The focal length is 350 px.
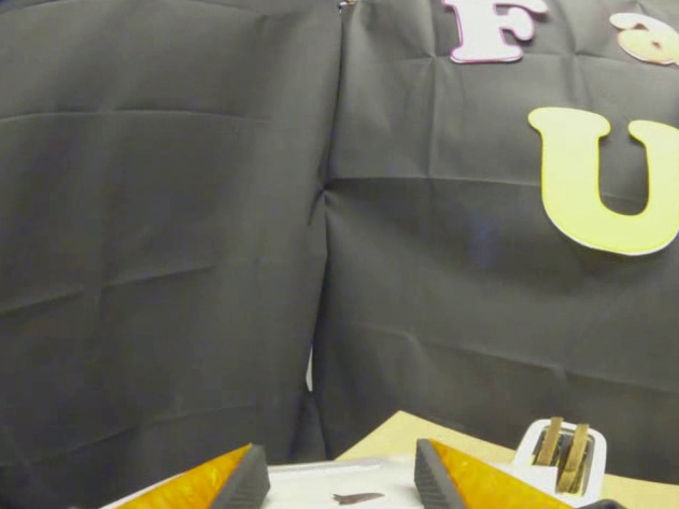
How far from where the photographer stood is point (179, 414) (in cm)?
63.6

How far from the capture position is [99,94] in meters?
0.481

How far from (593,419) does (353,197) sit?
835 millimetres

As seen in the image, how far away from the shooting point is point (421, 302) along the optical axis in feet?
2.553

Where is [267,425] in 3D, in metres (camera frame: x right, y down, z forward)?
(-0.196, 0.508, 0.788)

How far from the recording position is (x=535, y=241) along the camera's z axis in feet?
2.018

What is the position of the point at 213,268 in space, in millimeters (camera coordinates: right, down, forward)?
(-266, 28, 692)

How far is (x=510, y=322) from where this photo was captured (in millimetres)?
651

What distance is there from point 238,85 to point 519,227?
27.88 inches

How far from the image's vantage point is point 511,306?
649 mm

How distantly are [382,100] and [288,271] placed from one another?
0.551 meters

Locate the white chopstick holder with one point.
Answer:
(563, 446)

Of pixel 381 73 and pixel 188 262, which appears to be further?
pixel 381 73

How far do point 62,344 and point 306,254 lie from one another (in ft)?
1.970

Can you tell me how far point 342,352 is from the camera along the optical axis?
925 mm

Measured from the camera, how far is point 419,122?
754 millimetres

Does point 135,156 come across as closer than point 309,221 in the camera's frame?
Yes
